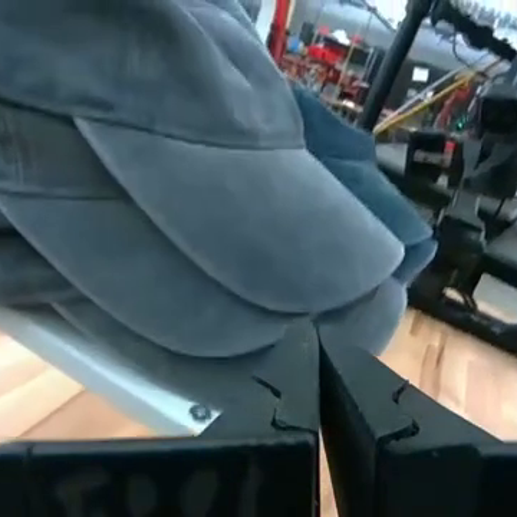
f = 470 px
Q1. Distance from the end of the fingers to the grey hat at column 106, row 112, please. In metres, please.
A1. About 0.137 meters.

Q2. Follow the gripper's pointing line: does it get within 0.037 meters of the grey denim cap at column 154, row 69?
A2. No.

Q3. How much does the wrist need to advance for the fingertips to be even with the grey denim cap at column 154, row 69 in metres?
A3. About 0.110 meters.

